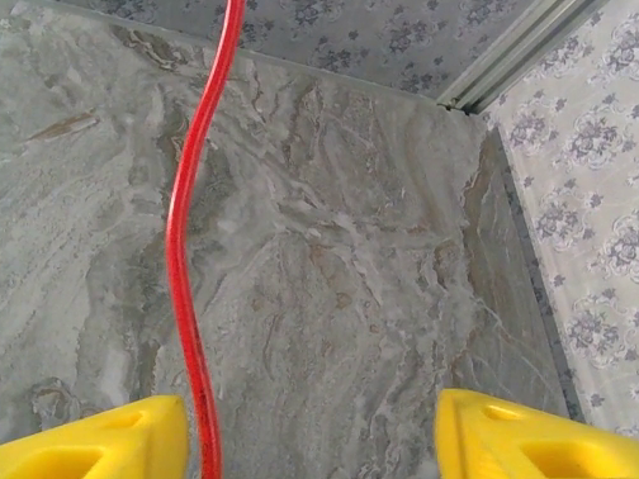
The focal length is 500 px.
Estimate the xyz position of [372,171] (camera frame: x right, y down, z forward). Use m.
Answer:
(0.050, -0.065, 0.476)

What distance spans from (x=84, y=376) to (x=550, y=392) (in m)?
0.395

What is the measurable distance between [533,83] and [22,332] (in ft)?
1.808

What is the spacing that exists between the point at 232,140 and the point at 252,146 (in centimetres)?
1.8

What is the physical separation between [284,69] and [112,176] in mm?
209

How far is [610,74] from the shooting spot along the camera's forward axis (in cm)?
47.6

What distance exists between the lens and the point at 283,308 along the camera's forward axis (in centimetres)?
37.6

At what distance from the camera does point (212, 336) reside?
34.4 cm

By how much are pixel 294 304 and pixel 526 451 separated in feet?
1.034

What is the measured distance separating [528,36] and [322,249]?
34.6 cm

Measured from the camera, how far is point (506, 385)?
440mm

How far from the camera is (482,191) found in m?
0.536

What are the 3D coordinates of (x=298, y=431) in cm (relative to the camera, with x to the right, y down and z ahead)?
(-1.5, 13.2, 34.3)

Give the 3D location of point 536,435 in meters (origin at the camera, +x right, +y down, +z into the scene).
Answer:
(0.032, 0.029, 0.074)

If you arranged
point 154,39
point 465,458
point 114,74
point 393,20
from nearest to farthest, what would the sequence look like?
point 465,458 < point 114,74 < point 154,39 < point 393,20

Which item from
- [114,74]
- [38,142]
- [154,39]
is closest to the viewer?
[38,142]

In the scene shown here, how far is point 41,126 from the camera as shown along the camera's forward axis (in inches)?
13.79

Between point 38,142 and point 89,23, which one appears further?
point 89,23

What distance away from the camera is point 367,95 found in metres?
0.517

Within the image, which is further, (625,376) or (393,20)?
(393,20)

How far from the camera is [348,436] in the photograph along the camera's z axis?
357mm

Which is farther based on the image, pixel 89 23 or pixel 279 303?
pixel 89 23

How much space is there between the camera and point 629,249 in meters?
0.445
